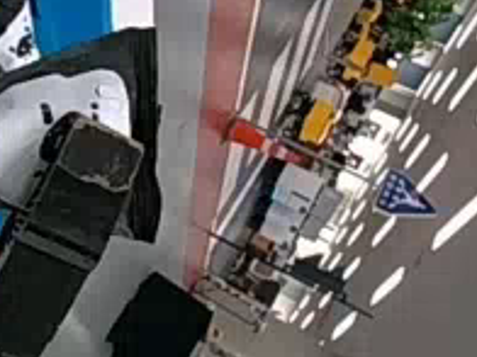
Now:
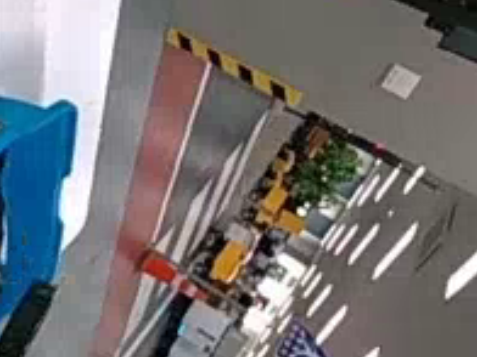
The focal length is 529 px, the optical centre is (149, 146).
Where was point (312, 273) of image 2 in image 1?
[408, 126]
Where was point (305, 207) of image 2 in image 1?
[396, 58]
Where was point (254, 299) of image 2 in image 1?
[347, 158]
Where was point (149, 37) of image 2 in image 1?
out of view
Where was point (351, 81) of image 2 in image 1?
out of view
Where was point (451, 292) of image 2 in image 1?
out of view
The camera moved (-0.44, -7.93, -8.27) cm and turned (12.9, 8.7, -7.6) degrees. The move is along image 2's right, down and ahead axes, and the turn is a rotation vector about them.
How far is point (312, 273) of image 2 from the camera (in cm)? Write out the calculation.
Match in image 1: (408, 126)
Lens distortion: small
Without the rotation = (408, 126) rotated by (-12.9, -8.7, 7.6) degrees = (312, 272)
Parallax in y = 272 - 273 = -1 px, too small to triangulate
Depth ~ 915.7 cm
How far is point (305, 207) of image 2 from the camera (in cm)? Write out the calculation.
Match in image 1: (396, 58)
Lens distortion: small
Without the rotation = (396, 58) rotated by (-12.9, -8.7, 7.6) degrees = (304, 206)
Parallax in x = 304 - 305 = -1 px, too small to triangulate
Depth ~ 999.8 cm
